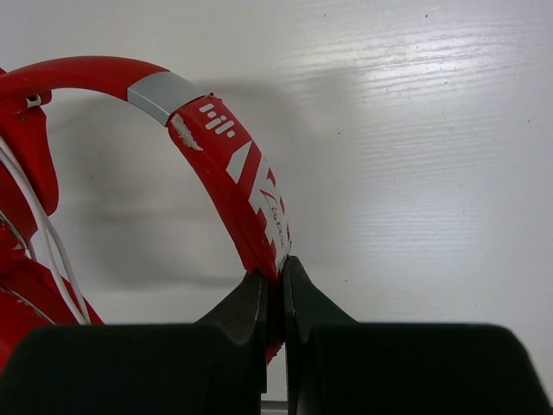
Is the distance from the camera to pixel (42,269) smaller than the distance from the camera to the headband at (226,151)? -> No
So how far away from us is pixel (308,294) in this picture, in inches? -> Approximately 3.8 inches
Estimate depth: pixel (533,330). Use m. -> Approximately 0.274 metres
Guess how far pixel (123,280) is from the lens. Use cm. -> Approximately 32.0 centimetres
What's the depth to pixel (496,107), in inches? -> Approximately 8.8 inches
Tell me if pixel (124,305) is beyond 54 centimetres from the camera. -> No
